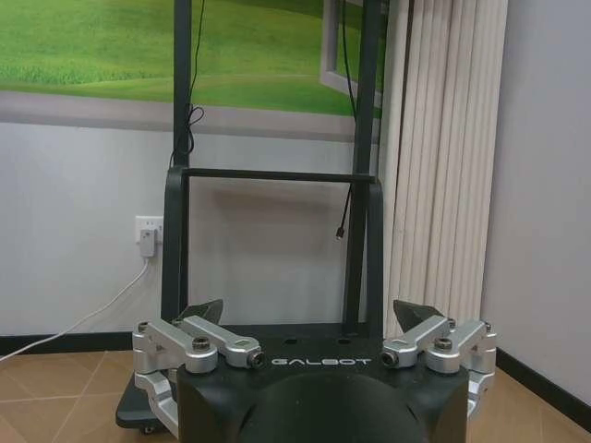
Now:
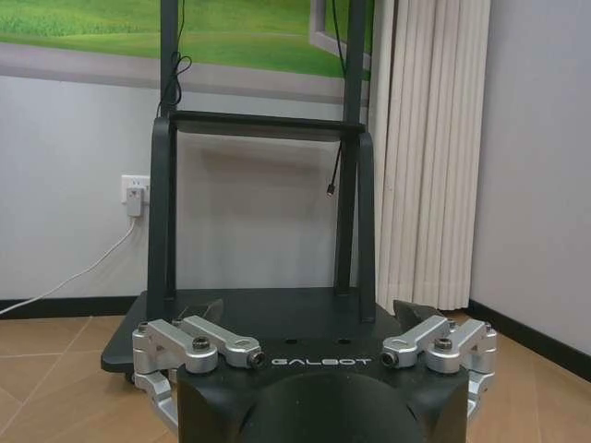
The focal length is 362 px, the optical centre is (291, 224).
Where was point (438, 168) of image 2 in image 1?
[448, 209]
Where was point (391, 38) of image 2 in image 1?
[403, 81]
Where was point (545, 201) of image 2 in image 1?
[556, 250]
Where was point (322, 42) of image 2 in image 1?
[333, 81]
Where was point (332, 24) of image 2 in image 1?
[344, 64]
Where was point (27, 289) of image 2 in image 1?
[45, 325]
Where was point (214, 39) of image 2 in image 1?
[226, 82]
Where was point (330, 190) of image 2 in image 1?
[339, 234]
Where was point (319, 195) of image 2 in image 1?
[328, 236]
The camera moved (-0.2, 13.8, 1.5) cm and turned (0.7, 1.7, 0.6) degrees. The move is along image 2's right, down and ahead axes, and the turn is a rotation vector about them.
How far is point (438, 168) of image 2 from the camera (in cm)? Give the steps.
In image 1: (448, 209)
Lens distortion: small
Corrected for the turn = (448, 209) rotated by (-0.7, -1.7, -0.6) degrees = (435, 212)
Shift in y = 212 - 168 = 44 px
Pixels from centre = 212 - 224 = -12 px
Depth = (focal length * move down - pixels from centre * move ahead) / shift = (362 * 13.8 - (-12) * 1.5) / 44 = (4995.6 - (-18)) / 44 = 5013.6 / 44 = 113.9 cm
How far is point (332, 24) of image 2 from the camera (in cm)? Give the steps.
In image 1: (344, 64)
Lens distortion: small
Corrected for the turn = (344, 64) rotated by (-0.7, -1.7, -0.6) degrees = (331, 69)
Shift in y = 69 - 24 = 45 px
Pixels from centre = 69 - 224 = -155 px
Depth = (focal length * move down - pixels from centre * move ahead) / shift = (362 * 13.8 - (-155) * 1.5) / 45 = (4995.6 - (-232.5)) / 45 = 5228.1 / 45 = 116.2 cm
